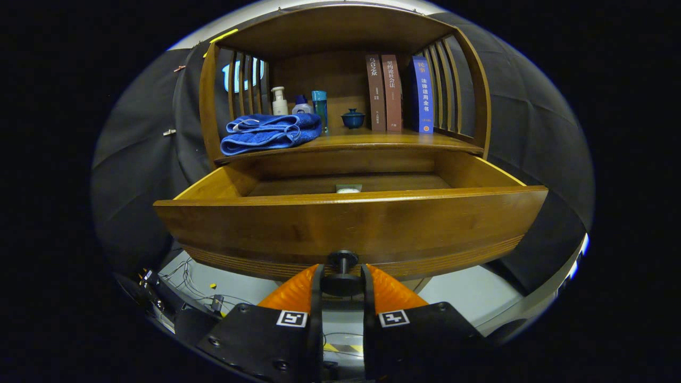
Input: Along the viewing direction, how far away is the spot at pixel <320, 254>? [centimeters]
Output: 14.5 centimeters
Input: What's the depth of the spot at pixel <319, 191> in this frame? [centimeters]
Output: 35.7 centimeters
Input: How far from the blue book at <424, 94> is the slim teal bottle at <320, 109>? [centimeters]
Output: 28.2 centimeters
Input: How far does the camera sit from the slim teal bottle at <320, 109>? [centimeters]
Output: 41.9 centimeters
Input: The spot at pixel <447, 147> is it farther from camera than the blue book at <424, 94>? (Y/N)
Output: N
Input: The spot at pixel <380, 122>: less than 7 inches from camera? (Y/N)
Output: N
